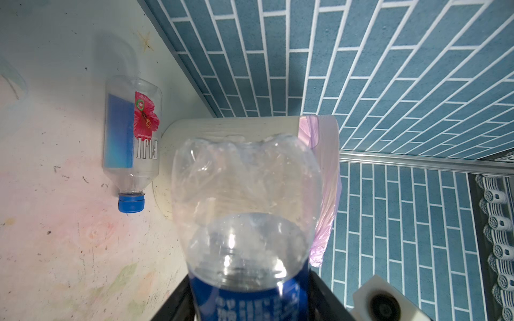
Suppose a detector swapped the horizontal pixel positions of the red flower label near (145, 117) and the blue label near (279, 303), with x growing rightward. Would the x-value it gives the red flower label near (145, 117) be too small or too large?
(A) too large (B) too small
A

Viewing this image upside down (turned, not mirrored), which side of the blue label near (279, 303) is the red flower label near (145, 117) on, left or right?
(A) left (B) right
B

In OpenGL-style texture coordinates with v = 0 at the bottom of the image, which has the greater v, the blue label near (279, 303) or the red flower label near (145, 117)?
(A) the red flower label (B) the blue label
A

